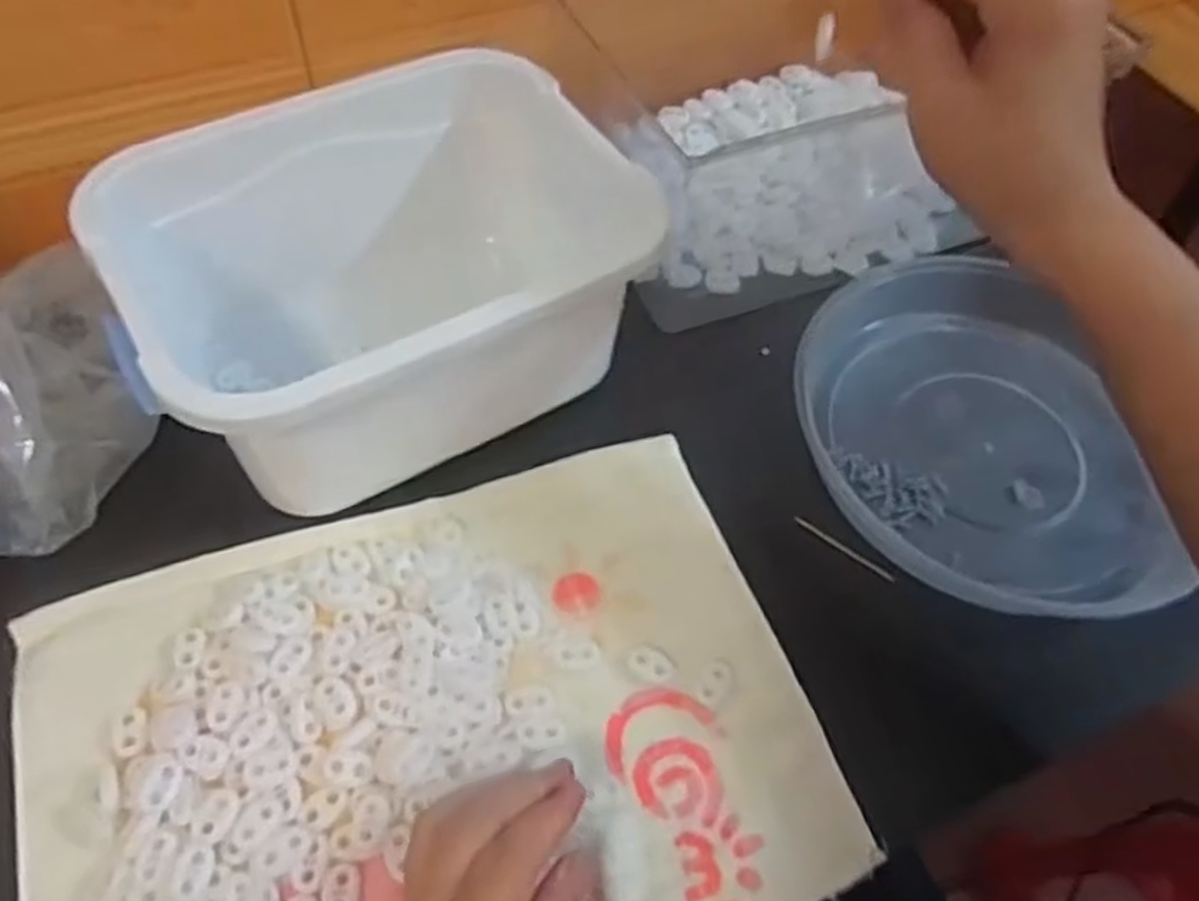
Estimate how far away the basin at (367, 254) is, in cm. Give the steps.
Endpoints: (158, 406), (647, 170)
True size ≈ 29.0 cm
Apparent size = √((647 − 158)² + (406 − 170)²) = 543 px
Focal length ≈ 890 px
Depth = focal length × true size ÷ apparent size = 890 × 29.0 ÷ 543 = 47.5 cm
